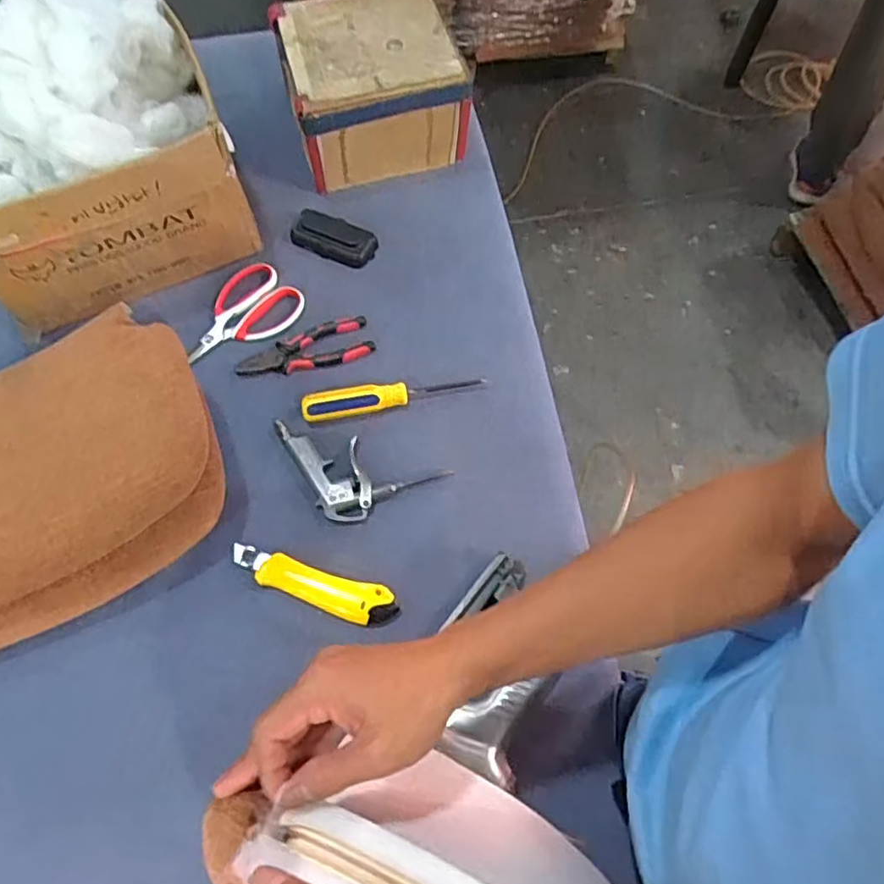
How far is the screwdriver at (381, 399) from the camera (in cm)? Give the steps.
Edges: (300, 410), (483, 380)
Real size across the line of sight: about 20.1 cm
Size in pixels = sqrt((483 - 300)^2 + (410 - 380)^2) = 185 px
Focal length: about 630 px
Distance from the camera = focal length * real size / size in pixels = 630 * 20.1 / 185 = 68.4 cm
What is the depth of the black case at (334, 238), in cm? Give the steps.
Edges: (293, 222), (375, 255)
Real size across the line of sight: about 11.0 cm
Size in pixels = sqrt((375 - 293)^2 + (255 - 222)^2) = 88 px
Distance from the camera = focal length * real size / size in pixels = 630 * 11.0 / 88 = 78.8 cm
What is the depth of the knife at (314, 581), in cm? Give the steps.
Edges: (232, 560), (399, 613)
Real size across the line of sight: about 16.7 cm
Size in pixels = sqrt((399 - 232)^2 + (613 - 560)^2) = 175 px
Distance from the camera = focal length * real size / size in pixels = 630 * 16.7 / 175 = 60.1 cm
